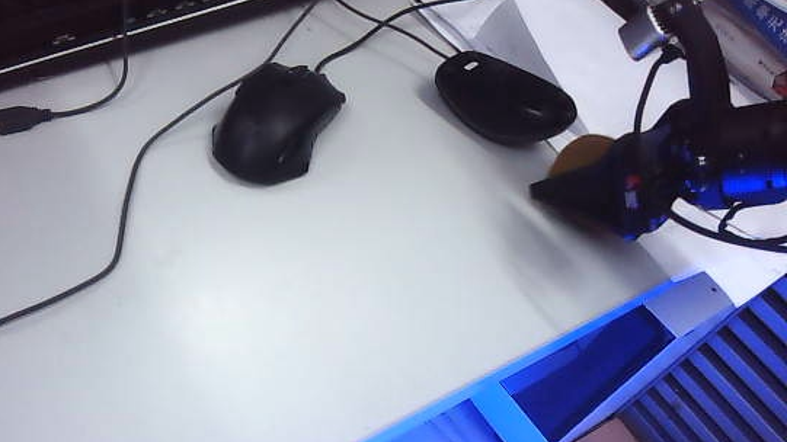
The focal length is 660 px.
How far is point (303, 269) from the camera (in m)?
0.389
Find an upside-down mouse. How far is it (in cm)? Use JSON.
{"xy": [506, 93], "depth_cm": 48.1}
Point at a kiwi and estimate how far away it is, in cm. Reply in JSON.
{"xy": [579, 156], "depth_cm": 44.3}
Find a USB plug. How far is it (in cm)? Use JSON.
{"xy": [9, 122], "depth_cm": 39.9}
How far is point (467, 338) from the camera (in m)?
0.385
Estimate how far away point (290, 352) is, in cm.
35.4
